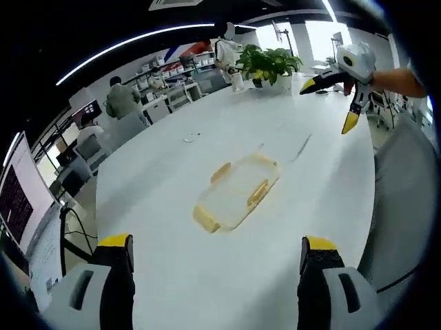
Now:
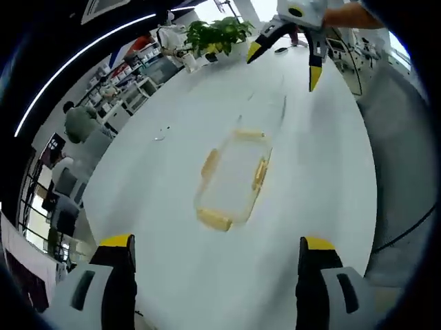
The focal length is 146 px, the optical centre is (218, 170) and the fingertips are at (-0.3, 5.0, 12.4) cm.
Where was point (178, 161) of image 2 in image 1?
[196, 165]
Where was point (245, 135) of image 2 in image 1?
[259, 159]
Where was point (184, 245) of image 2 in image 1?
[171, 234]
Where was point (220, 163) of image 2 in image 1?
[230, 176]
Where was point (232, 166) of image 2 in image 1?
[239, 181]
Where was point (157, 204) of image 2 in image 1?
[163, 194]
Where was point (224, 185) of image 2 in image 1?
[226, 195]
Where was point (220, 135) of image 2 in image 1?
[239, 154]
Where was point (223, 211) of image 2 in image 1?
[217, 216]
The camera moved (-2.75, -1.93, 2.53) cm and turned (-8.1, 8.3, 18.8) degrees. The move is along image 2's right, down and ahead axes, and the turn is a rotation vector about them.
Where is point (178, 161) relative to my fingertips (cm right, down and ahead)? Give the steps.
Match in image 1: (196, 165)
Lens distortion: small
Corrected for the turn = (196, 165) rotated by (8.1, -8.3, -18.8) degrees = (170, 155)
Parallax in x = 170 - 178 = -8 px, too small to triangulate
Depth ≈ 36.1 cm
Right of the camera = (x - centre x) × depth / focal length = (178 - 218) × 36.1 / 146 = -9.9 cm
Down from the camera = (y - centre y) × depth / focal length = (161 - 170) × 36.1 / 146 = -2.2 cm
Offset = (right, down, depth) - fingertips = (-9.9, -2.2, 36.1) - (-0.3, 5.0, 12.4) = (-9.6, -7.2, 23.7) cm
Between the fingers? no
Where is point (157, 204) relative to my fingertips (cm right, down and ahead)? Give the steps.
Match in image 1: (163, 194)
Lens distortion: too large to triangulate
Depth ≈ 31.5 cm
Right of the camera ≈ -14.3 cm
Down from the camera ≈ 8.0 cm
Offset = (right, down, depth) - fingertips = (-14.3, 8.0, 31.5) - (-0.3, 5.0, 12.4) = (-14.0, 3.0, 19.1) cm
Between the fingers? no
